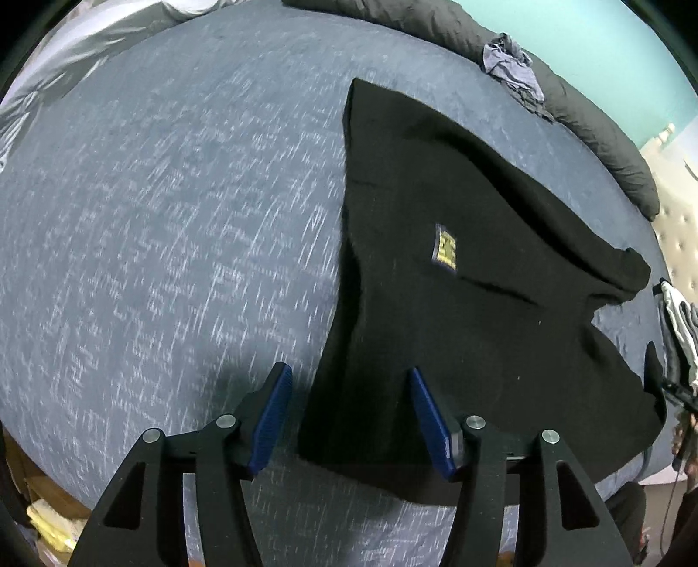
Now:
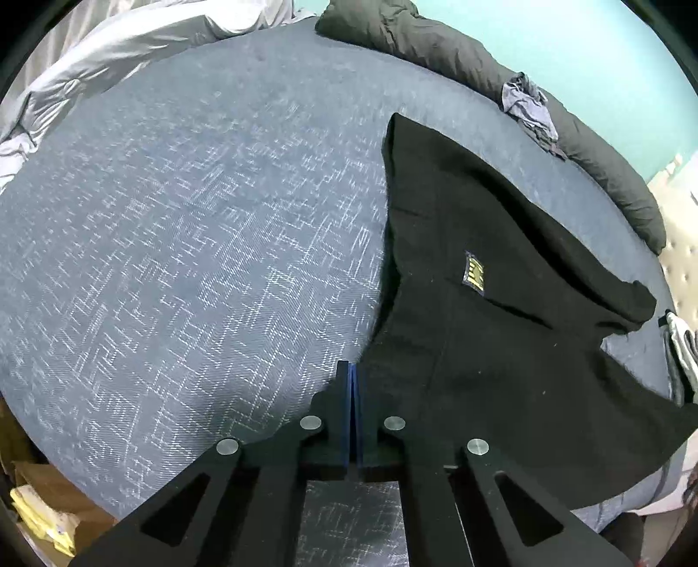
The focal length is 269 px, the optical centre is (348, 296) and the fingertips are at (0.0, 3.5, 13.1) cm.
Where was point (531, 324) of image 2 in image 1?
[512, 301]
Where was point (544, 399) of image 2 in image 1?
[528, 385]
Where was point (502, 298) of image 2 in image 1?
[478, 274]
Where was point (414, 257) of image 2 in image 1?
[374, 235]
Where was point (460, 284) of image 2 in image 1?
[429, 263]
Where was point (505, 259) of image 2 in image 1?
[482, 230]
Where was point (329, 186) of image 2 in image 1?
[280, 165]
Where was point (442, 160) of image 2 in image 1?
[408, 125]
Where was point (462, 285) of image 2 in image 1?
[431, 263]
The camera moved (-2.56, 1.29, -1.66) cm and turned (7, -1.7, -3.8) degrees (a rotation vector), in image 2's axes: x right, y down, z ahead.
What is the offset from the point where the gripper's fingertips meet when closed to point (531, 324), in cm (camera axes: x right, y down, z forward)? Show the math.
Match in image 1: (512, 301)
Lens distortion: too large to triangulate
Depth ≈ 20.0 cm
Right of the camera ≈ 16.5 cm
Down from the camera ≈ 2.5 cm
Offset = (right, down, depth) − fingertips = (16.5, 2.5, 20.0) − (0.0, 3.5, 13.1) = (16.5, -1.0, 6.9) cm
Is that point where the fingertips would close? no
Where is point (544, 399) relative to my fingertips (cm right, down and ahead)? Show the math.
Match in image 1: (528, 385)
Lens distortion: too large to triangulate
Depth ≈ 17.0 cm
Right of the camera ≈ 16.7 cm
Down from the camera ≈ 8.7 cm
Offset = (right, down, depth) − fingertips = (16.7, 8.7, 17.0) − (0.0, 3.5, 13.1) = (16.7, 5.2, 3.9) cm
Is that point where the fingertips would close? no
